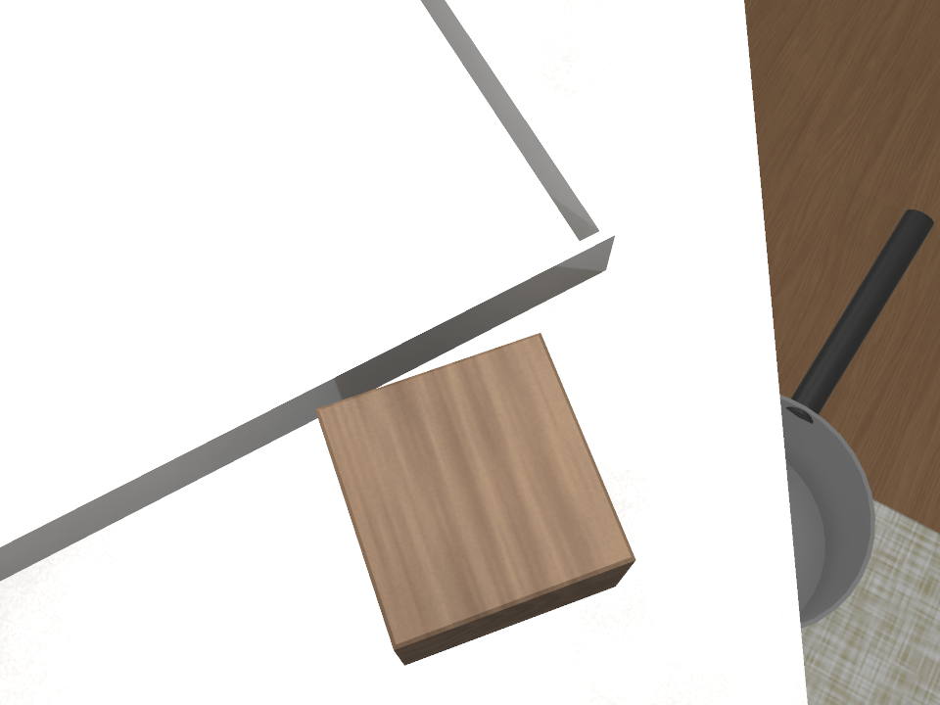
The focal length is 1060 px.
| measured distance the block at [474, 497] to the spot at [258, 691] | 2.8 inches |
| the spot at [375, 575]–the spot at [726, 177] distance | 5.9 inches |
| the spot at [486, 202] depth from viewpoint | 11.2 inches |
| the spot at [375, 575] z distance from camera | 8.5 inches |
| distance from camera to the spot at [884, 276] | 29.7 inches |
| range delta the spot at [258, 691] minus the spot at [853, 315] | -20.0 inches |
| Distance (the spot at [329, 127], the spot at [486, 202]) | 1.9 inches |
